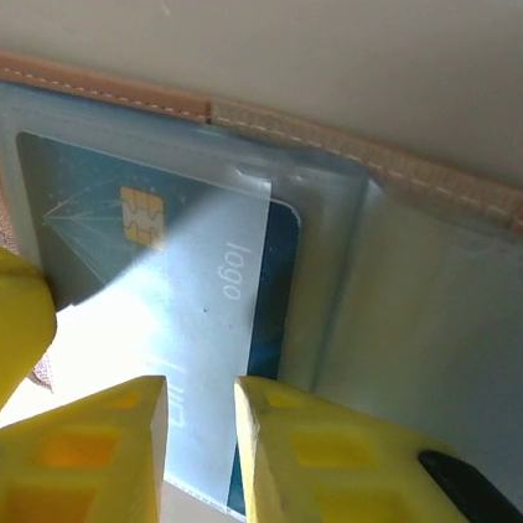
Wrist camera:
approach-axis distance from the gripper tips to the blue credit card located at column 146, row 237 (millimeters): 7
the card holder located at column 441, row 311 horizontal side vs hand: right
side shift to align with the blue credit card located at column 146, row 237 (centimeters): left by 1
